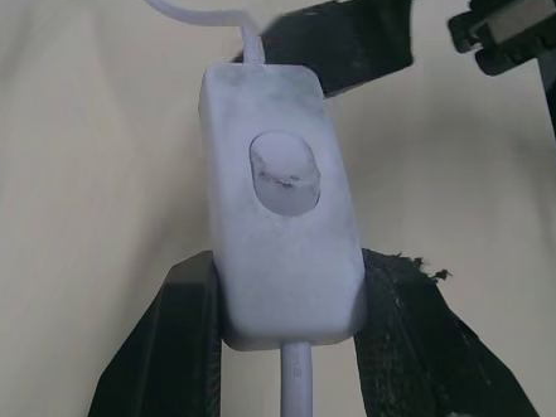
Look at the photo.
measured depth of the white switch:
8.7 centimeters
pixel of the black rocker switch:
No black rocker switch in view
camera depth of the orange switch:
No orange switch visible
